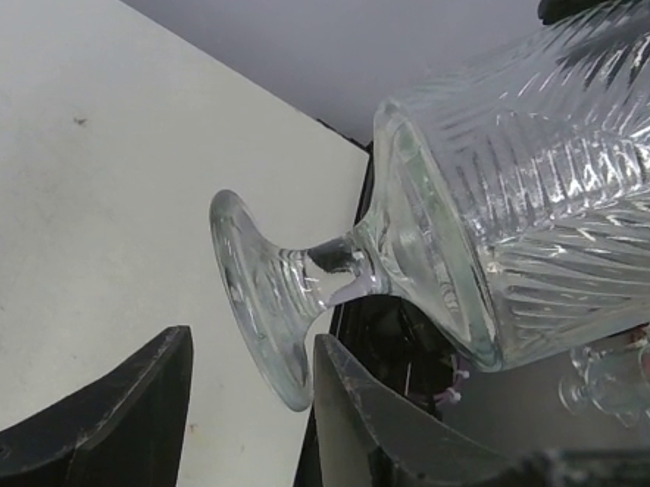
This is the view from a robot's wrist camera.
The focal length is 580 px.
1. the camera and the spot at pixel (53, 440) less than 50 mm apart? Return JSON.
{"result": false}
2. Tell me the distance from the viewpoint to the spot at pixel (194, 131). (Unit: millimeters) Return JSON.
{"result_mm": 620}
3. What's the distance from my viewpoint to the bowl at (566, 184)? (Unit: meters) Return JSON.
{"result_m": 0.104}
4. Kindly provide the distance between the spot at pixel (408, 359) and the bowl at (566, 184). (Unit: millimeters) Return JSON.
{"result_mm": 542}
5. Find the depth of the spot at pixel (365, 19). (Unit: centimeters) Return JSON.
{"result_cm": 67.1}
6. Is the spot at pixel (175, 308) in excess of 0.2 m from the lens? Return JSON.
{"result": true}
